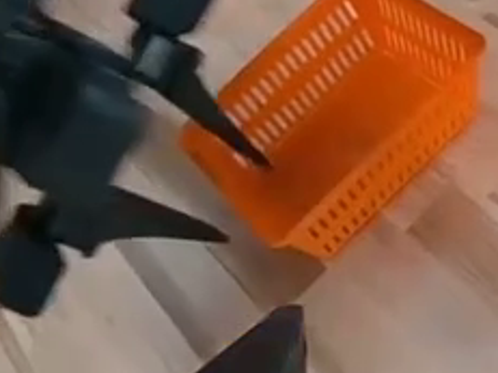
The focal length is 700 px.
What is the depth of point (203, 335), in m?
0.416
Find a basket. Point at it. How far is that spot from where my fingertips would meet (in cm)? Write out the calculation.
Where the fingertips would meet: at (417, 334), depth ≈ 10.9 cm
Basket: at (350, 100), depth ≈ 45.3 cm
Ahead = object depth − fingertip depth = 45.3 − 10.9 = 34.4 cm
Right of the fingertips ≈ -1.0 cm
Down from the fingertips ≈ -9.3 cm
Straight-line distance = √(ahead² + right² + down²) = √(34.4² + (-1.0)² + (-9.3)²) = 35.6 cm
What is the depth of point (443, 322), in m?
0.367
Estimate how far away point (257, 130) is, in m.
0.443
